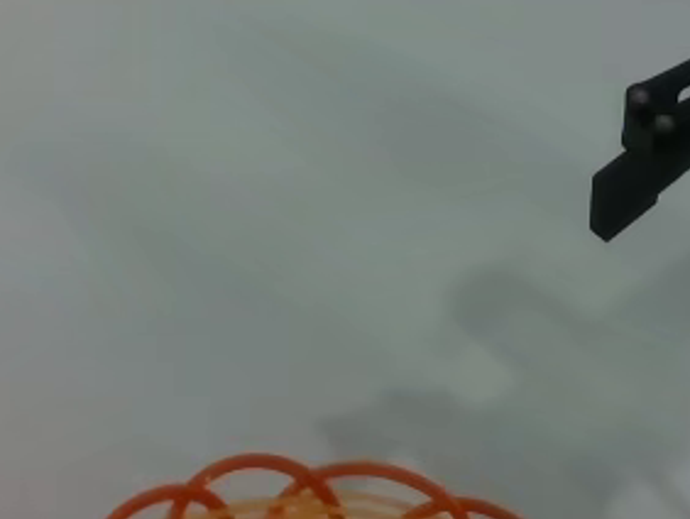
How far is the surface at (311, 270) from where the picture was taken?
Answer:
It's roughly 0.527 m from the lens.
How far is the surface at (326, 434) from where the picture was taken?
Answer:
It's roughly 0.458 m from the lens.
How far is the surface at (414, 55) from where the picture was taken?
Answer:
It's roughly 0.693 m from the lens.
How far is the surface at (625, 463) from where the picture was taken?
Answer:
It's roughly 0.495 m from the lens.
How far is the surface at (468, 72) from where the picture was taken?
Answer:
It's roughly 0.696 m from the lens.
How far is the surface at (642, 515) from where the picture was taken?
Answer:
It's roughly 0.476 m from the lens.
